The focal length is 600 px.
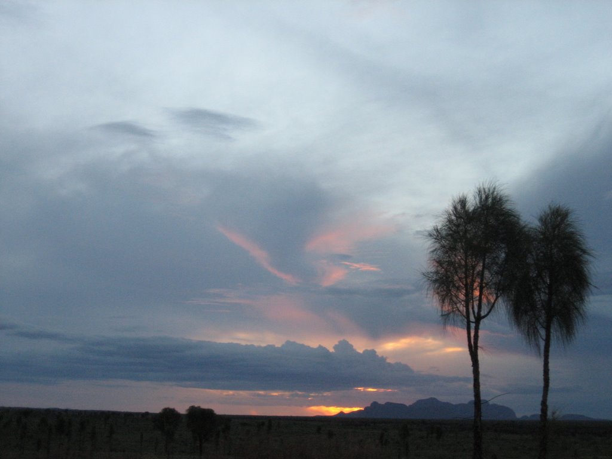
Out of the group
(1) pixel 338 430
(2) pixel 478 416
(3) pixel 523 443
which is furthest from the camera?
(1) pixel 338 430

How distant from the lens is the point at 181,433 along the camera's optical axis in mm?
58656

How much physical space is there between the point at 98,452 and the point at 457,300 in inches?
790

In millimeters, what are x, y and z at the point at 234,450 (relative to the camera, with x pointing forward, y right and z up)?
(29516, -3502, -10827)

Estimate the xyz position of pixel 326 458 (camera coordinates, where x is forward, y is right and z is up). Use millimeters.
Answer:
(23453, 803, -8906)

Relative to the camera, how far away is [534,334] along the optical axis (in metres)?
25.5

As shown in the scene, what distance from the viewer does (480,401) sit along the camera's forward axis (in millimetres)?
24219

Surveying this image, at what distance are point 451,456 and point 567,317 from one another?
16.1m

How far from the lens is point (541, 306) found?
25.1 m

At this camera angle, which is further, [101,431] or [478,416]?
[101,431]

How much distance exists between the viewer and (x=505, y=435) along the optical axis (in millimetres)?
67312

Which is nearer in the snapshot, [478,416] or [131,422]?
[478,416]

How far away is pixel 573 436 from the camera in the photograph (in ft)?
212

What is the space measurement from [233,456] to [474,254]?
45.5 feet

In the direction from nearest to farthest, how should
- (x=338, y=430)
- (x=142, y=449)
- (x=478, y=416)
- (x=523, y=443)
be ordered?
(x=478, y=416) → (x=142, y=449) → (x=523, y=443) → (x=338, y=430)

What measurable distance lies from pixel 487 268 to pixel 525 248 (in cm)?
169

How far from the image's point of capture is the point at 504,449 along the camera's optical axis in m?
45.8

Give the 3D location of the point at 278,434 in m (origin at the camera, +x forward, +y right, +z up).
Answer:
(52.44, -2.42, -17.88)

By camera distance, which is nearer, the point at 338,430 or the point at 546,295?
the point at 546,295

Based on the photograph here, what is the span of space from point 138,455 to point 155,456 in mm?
820

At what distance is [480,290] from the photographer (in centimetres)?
2488

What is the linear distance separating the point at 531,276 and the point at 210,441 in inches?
1031

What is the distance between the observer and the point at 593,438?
62.7 metres
